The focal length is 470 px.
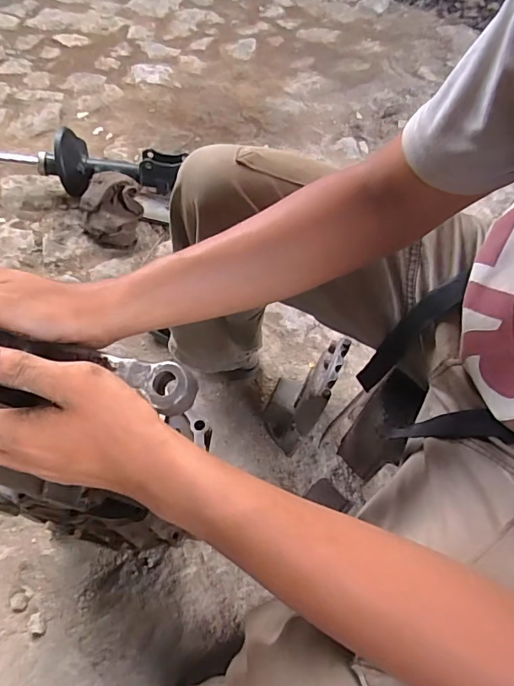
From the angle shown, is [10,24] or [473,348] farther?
[10,24]

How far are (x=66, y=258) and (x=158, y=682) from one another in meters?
0.825

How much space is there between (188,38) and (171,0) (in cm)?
34.9

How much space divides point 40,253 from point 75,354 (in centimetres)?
87.4

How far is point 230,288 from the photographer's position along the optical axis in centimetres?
35.5

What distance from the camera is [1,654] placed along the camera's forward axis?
2.169 feet

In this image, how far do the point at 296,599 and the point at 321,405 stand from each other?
422 millimetres

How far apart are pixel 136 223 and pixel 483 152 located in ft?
3.021

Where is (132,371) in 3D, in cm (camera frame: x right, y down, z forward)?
(-8.0, 1.8, 30.3)

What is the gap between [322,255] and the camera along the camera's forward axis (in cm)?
36.4

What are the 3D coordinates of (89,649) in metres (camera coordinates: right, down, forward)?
(-0.233, 0.424, 0.666)

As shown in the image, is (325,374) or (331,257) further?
(325,374)

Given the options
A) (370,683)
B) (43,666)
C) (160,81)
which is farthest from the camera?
(160,81)

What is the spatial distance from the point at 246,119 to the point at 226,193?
42.65 inches

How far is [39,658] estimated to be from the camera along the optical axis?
2.130 feet

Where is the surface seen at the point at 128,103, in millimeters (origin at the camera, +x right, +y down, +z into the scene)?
(-407, -759, 1453)

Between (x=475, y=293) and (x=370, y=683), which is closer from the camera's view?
(x=370, y=683)

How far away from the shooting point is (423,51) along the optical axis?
164.8cm

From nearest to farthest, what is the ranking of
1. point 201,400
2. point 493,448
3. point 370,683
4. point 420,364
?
point 370,683 < point 493,448 < point 420,364 < point 201,400

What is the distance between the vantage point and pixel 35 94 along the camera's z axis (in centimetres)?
145.9

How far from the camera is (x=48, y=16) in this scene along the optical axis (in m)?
1.759

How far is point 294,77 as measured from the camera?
5.043ft

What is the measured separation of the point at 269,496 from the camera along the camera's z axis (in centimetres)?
26.3
